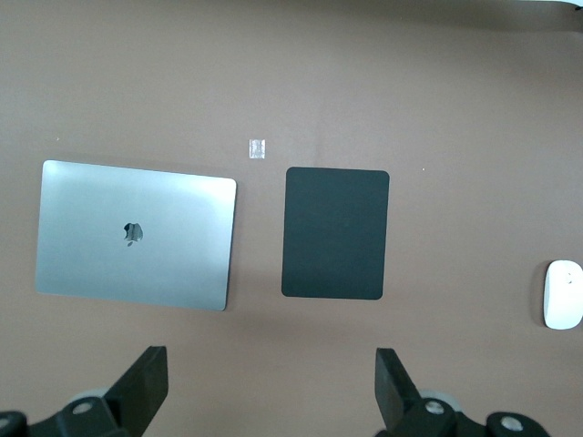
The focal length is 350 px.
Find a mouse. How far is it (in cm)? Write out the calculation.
Location: (563, 293)
Edges: (562, 260), (562, 330)
Size in pixels = 330 − 260 = 70 px
Real size ≈ 11.2 cm
Depth = focal length × real size / size in pixels = 350 × 11.2 / 70 = 56.0 cm
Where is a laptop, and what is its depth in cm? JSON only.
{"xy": [134, 234], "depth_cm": 55.3}
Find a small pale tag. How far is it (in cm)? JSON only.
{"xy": [257, 147], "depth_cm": 55.5}
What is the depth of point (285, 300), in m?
0.569
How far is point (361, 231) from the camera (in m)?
0.564
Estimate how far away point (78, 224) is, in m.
0.551
